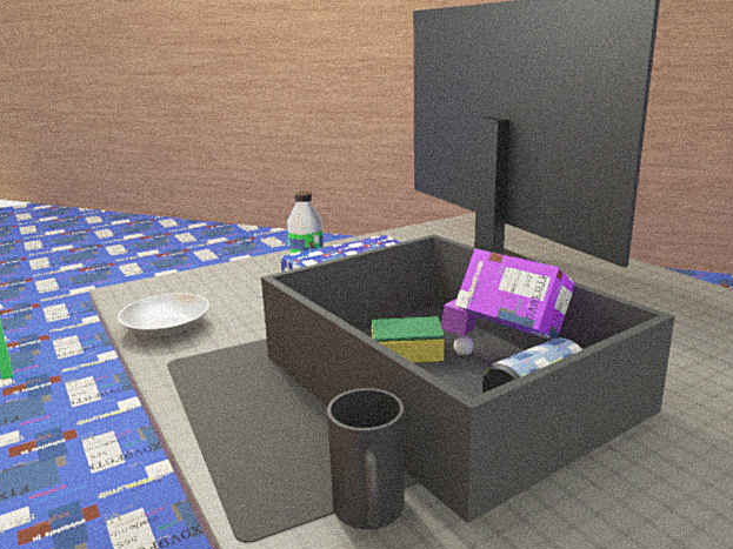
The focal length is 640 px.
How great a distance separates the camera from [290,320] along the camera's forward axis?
0.794 m

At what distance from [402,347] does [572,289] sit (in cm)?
22.7

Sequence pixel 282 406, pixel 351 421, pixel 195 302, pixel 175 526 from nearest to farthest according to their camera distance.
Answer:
1. pixel 351 421
2. pixel 282 406
3. pixel 195 302
4. pixel 175 526

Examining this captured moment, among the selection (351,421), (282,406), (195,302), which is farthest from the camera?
(195,302)

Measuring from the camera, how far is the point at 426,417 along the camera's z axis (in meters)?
0.589

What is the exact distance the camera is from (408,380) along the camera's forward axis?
0.600 metres

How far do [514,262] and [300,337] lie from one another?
27.5 cm

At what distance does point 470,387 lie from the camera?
78.7 centimetres

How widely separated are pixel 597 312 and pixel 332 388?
32.7 centimetres

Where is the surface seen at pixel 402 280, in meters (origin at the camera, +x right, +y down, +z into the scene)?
(0.056, 0.009, 0.972)

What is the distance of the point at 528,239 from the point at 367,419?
0.857 meters

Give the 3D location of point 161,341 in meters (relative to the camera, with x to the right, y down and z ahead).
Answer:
(-0.304, 0.100, 0.946)

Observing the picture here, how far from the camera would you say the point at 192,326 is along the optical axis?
964mm

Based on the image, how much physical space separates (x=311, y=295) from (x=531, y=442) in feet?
1.280

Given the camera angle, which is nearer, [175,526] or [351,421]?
[351,421]

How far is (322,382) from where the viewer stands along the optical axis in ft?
2.479

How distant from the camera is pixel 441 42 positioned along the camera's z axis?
1.192m

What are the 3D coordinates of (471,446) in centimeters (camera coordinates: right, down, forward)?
(9.0, 14.7, 54.4)

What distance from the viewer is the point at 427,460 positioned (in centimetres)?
60.4

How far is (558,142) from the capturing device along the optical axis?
37.94 inches

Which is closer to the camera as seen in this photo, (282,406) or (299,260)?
(282,406)

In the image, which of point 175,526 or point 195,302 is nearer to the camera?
point 195,302

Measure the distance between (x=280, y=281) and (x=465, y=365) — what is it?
26.9cm
